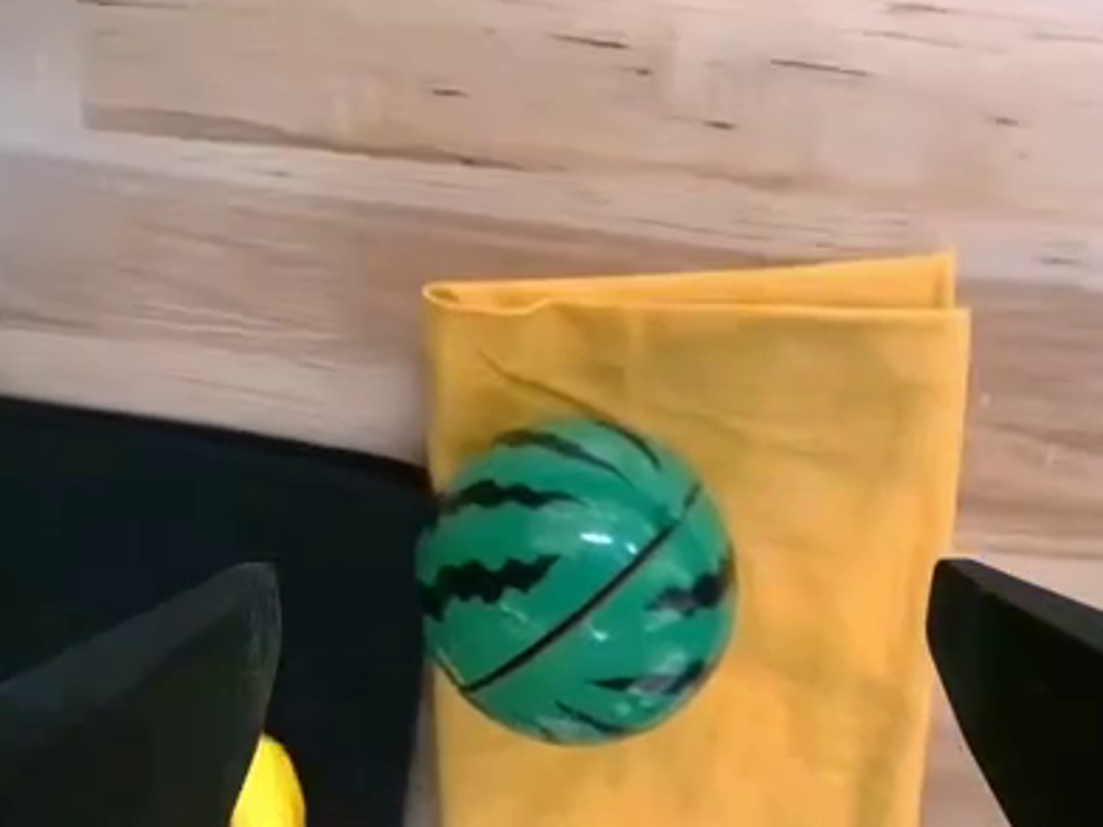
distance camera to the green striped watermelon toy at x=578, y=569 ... 15 cm
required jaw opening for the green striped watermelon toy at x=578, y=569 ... 6 cm
